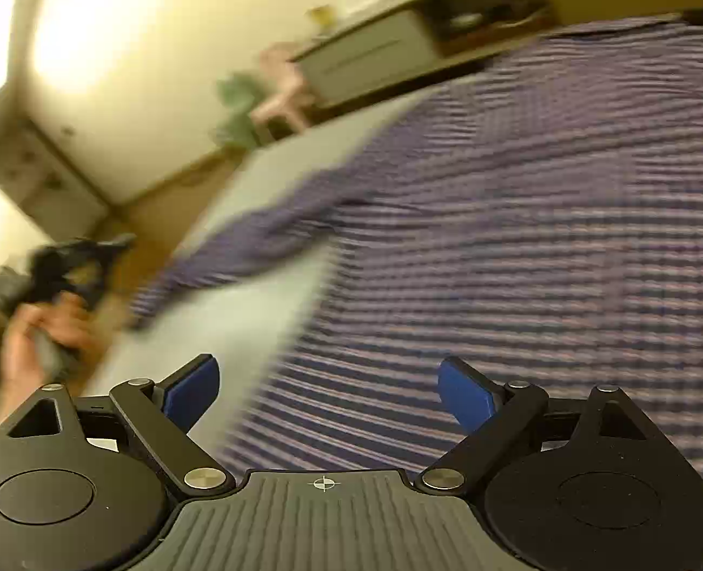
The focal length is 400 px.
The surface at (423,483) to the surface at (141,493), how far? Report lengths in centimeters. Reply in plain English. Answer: roughly 4.5 cm
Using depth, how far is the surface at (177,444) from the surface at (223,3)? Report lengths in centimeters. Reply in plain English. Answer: I get 231.5 cm.
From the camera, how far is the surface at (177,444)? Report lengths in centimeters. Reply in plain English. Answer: Close to 6.6 cm.
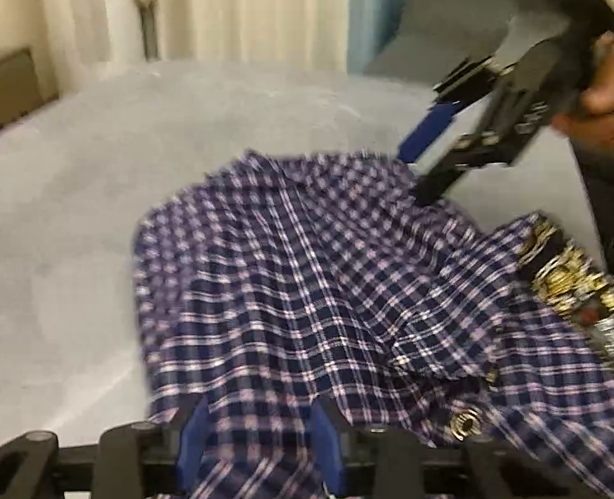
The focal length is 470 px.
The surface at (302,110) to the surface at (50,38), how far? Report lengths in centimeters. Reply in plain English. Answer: roughly 160.6 cm
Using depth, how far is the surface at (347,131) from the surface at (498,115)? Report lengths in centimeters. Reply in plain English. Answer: I get 34.1 cm.
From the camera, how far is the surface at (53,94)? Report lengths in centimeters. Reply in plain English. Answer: Close to 175.2 cm.
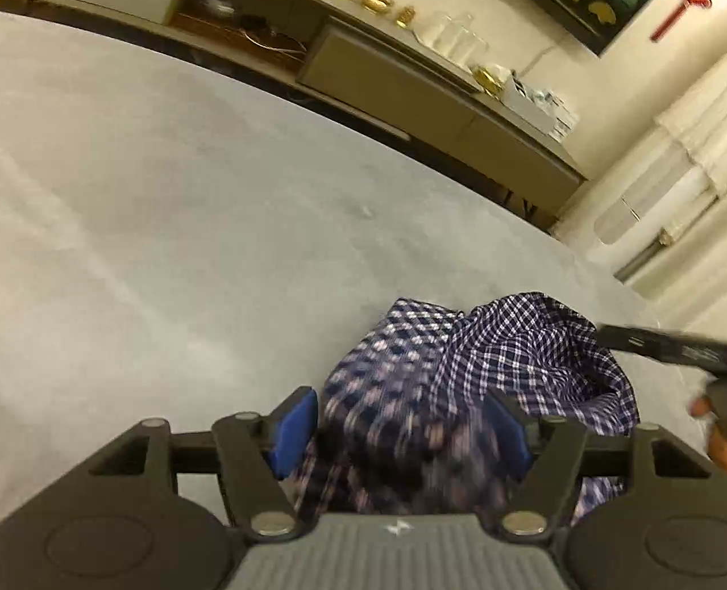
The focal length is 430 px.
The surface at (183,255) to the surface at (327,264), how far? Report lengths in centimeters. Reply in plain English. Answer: roughly 9.6 cm
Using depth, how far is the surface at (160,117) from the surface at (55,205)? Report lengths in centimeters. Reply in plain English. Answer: I get 12.6 cm.
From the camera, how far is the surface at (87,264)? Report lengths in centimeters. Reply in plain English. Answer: Close to 18.0 cm.
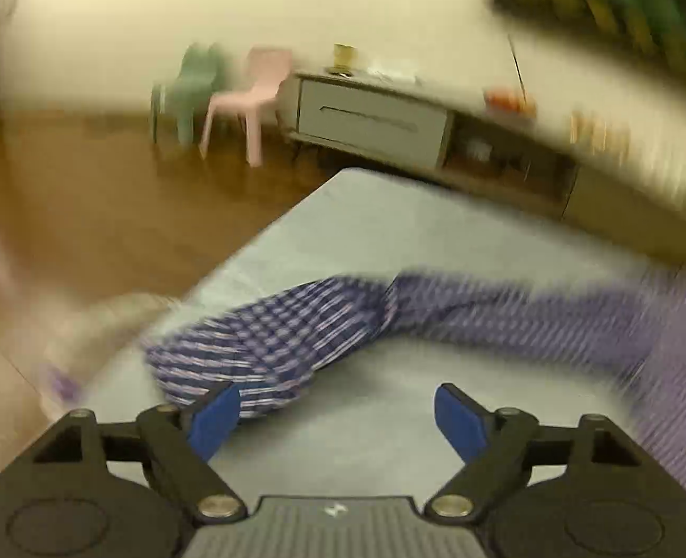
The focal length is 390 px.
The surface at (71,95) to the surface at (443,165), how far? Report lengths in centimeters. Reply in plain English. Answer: roughly 272.0 cm
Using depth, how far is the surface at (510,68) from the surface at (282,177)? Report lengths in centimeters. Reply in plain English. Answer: I get 104.9 cm.
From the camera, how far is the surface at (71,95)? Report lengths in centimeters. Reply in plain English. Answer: Close to 220.5 cm.
